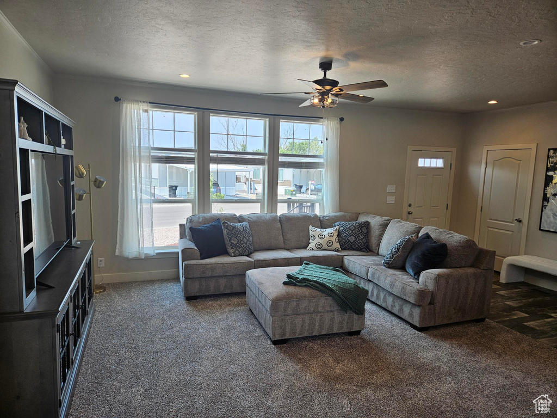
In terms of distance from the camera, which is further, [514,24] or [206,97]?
[206,97]

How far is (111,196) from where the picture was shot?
4500mm

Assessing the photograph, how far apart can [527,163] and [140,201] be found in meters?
5.54

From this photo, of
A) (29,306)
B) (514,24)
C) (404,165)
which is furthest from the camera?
(404,165)

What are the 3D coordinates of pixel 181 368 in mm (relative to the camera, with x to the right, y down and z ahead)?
(-737, 1214, 2654)

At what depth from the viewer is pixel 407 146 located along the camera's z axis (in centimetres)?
591

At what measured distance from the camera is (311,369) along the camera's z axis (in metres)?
2.69

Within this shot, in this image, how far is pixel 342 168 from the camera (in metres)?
5.55

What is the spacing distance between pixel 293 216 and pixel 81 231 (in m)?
2.82

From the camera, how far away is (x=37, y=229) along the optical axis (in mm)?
2408

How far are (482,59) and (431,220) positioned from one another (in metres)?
3.57

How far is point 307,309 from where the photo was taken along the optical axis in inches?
121

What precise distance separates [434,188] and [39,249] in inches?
228

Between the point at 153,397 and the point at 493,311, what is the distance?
12.2 feet

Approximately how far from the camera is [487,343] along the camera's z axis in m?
3.21

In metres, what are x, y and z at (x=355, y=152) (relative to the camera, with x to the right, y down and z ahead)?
(1.24, -0.92, 5.61)

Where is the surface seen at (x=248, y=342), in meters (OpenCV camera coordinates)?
(-0.26, 1.18, 3.09)

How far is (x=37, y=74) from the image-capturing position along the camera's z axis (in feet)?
11.4

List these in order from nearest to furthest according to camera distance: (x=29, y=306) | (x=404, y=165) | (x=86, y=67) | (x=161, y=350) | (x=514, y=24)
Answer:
(x=29, y=306)
(x=514, y=24)
(x=161, y=350)
(x=86, y=67)
(x=404, y=165)

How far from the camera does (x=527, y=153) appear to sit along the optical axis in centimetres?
516

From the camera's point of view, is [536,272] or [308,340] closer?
[308,340]

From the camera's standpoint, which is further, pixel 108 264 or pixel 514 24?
pixel 108 264

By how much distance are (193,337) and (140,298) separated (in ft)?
4.05
